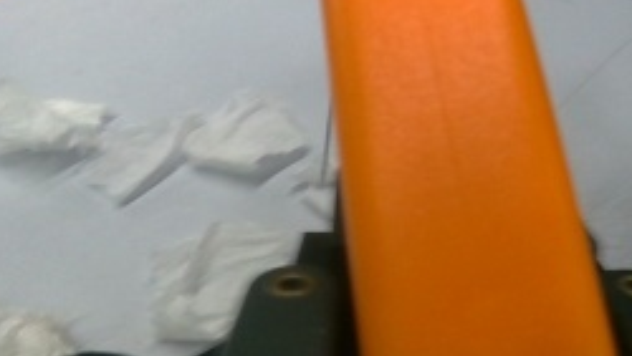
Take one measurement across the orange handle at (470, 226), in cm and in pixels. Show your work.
Physical size ≈ 3.2 cm
Endpoints: (349, 251), (575, 205)
Size in the image = sqrt((575 - 349)^2 + (251 - 205)^2) = 231 px
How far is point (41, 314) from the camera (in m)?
0.186
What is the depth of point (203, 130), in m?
0.247
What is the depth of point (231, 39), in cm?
30.5
